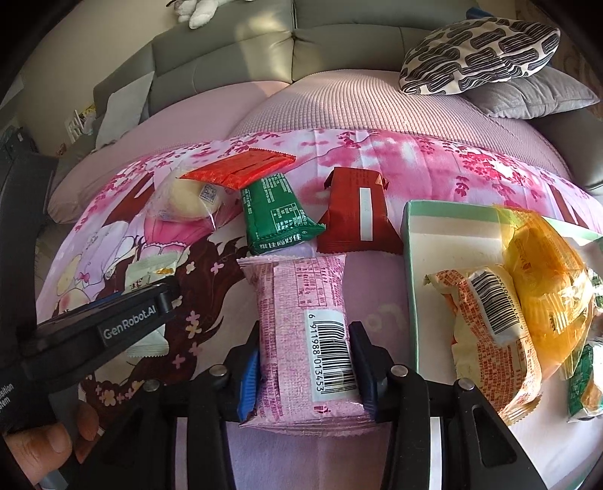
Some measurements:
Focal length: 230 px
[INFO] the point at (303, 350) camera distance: 9.2 centimeters
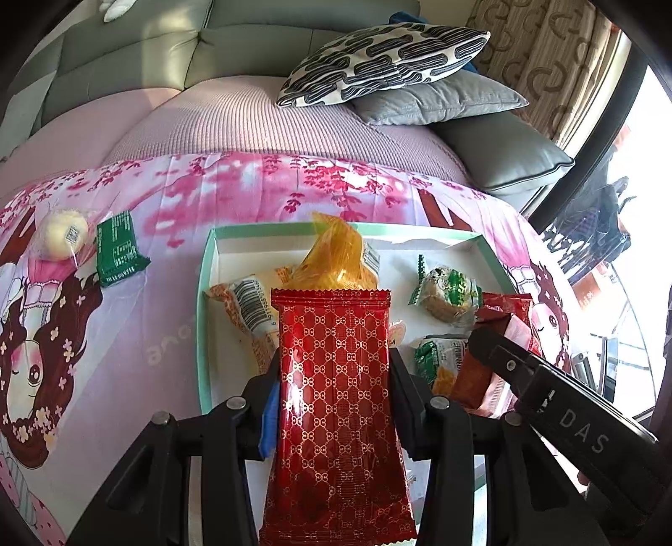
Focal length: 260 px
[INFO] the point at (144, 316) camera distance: 16.0 centimeters
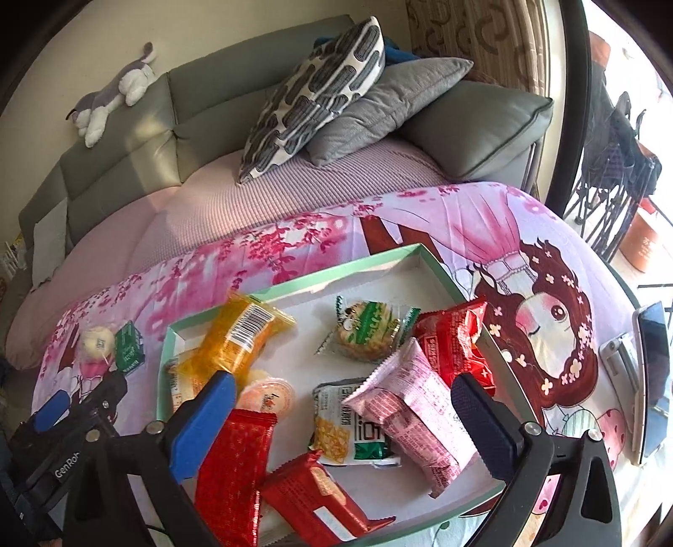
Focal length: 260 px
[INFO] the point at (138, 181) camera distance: 70.5 centimeters
